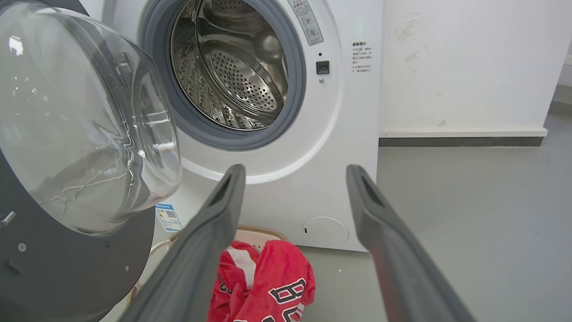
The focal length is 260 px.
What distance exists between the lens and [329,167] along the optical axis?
52.8 centimetres

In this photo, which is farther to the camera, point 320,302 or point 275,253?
point 320,302

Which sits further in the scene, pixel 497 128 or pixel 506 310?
pixel 497 128

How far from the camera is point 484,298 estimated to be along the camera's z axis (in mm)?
536

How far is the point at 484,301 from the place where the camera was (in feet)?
1.74

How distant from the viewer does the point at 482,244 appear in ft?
2.12

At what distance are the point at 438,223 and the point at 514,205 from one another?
248 millimetres

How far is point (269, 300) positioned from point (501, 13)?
1.08 metres

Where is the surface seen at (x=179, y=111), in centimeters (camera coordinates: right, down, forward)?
(-24.1, -11.3, 58.3)

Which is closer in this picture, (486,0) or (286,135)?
(286,135)

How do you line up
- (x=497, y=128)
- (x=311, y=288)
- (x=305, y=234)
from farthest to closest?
(x=497, y=128), (x=305, y=234), (x=311, y=288)

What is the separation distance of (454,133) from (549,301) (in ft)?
2.21

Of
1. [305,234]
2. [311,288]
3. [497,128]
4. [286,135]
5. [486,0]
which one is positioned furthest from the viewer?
[497,128]

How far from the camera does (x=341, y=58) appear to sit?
1.368 ft

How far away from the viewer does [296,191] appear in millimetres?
582

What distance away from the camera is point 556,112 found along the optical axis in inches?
45.26

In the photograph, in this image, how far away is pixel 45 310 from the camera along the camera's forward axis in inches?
8.16

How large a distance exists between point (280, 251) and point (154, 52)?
461 millimetres

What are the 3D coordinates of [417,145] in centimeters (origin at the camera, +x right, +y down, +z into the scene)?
(56.3, -6.8, 108.1)

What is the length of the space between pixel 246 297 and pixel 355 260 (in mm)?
325

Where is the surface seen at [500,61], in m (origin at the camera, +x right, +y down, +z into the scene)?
(0.749, -0.349, 0.853)

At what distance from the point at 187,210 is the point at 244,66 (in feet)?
1.62

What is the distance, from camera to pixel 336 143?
1.617ft
